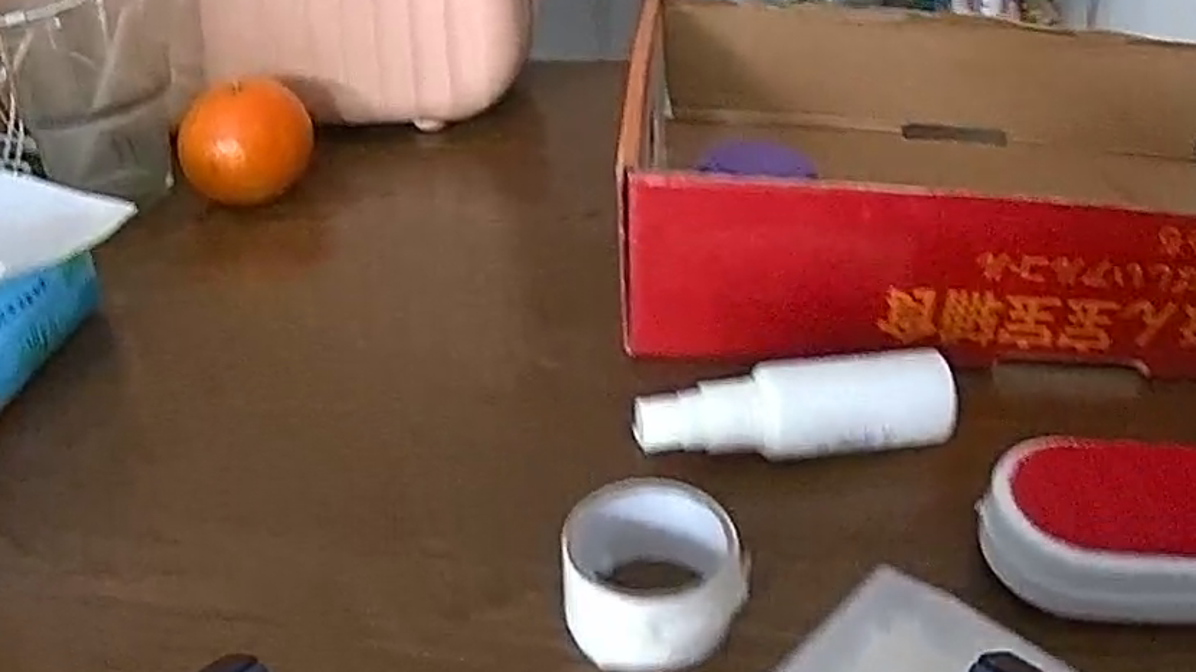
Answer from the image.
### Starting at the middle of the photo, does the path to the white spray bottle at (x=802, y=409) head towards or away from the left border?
away from

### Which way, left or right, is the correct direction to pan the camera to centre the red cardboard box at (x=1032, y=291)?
right

